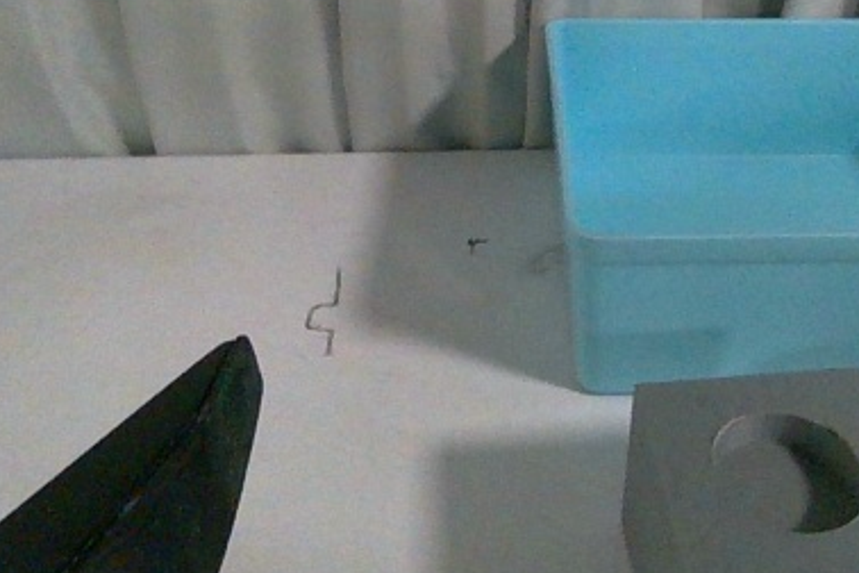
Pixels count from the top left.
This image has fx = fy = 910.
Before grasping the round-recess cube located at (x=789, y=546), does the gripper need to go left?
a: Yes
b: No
b
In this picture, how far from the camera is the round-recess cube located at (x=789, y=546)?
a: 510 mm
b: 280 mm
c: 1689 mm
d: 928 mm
b
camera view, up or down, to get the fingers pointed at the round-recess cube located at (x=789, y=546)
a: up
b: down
b
